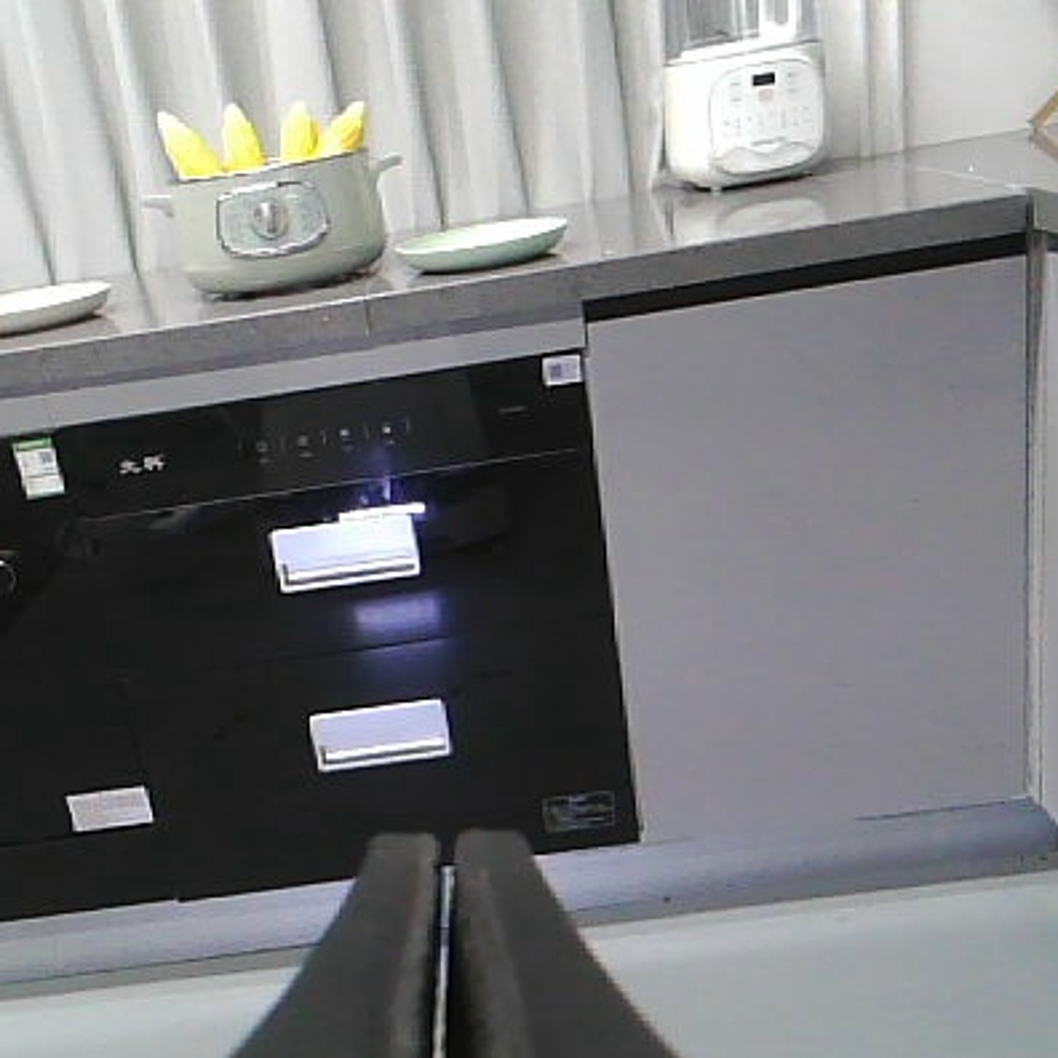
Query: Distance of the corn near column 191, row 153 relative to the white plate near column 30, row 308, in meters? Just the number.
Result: 0.26
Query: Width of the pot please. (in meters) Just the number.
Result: 0.13
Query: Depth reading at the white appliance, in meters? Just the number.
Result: 1.70
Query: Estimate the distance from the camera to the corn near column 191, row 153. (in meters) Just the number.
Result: 1.54
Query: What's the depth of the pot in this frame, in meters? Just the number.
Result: 1.44
